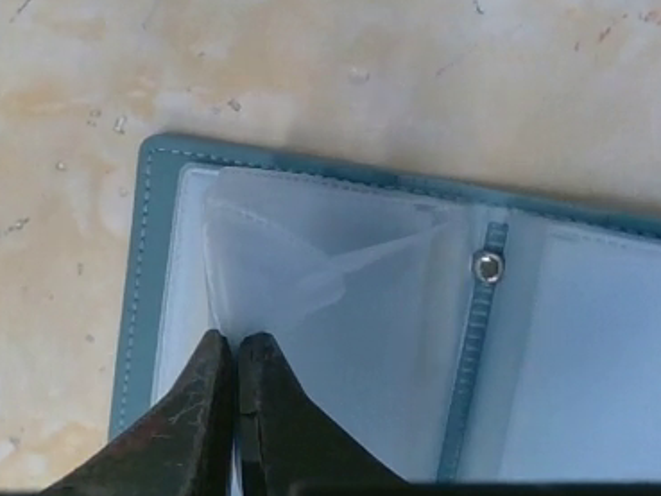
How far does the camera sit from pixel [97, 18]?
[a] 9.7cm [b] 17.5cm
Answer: b
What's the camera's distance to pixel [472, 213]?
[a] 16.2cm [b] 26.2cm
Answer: a
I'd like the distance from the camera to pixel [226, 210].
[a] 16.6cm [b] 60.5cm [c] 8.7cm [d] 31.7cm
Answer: a
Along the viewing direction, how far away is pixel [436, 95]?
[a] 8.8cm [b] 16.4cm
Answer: b
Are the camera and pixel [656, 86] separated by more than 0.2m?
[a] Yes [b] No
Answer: b
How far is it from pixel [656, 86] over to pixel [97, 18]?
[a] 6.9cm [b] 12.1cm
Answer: b
